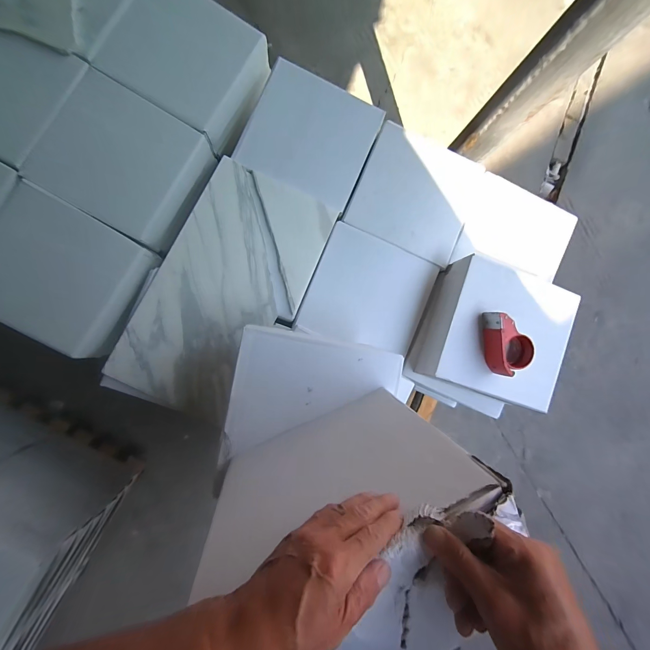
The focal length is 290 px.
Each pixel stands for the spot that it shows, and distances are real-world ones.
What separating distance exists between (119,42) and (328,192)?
65.4 cm

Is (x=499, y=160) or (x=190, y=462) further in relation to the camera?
(x=499, y=160)

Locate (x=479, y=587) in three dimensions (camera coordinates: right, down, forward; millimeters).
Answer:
(111, 188, 211)

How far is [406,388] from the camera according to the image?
68.7 centimetres

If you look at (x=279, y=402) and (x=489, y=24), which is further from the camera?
(x=489, y=24)

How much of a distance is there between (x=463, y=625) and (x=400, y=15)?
2.10 metres

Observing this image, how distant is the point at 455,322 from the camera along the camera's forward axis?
2.334ft

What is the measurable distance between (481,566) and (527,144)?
1923 millimetres

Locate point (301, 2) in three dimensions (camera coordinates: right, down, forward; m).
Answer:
(-0.100, -1.362, 1.246)

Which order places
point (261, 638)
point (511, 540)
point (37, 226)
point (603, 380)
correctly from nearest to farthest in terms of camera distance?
point (261, 638) < point (511, 540) < point (37, 226) < point (603, 380)

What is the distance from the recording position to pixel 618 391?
4.975ft

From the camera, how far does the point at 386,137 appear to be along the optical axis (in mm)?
799

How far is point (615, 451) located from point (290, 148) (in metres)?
2.04

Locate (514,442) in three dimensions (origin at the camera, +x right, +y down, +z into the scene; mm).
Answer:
(932, 577, 1447)

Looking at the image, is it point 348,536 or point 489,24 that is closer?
point 348,536

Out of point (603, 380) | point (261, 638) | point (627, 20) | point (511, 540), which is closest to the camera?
point (261, 638)

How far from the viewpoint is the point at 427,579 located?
0.25m

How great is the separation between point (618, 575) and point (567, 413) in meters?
0.84

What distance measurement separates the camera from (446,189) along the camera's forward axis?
847 millimetres

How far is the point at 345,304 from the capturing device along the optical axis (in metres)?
0.81

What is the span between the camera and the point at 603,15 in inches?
20.18

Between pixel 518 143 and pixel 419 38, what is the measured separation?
2.288ft

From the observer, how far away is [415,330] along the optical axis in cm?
82.1
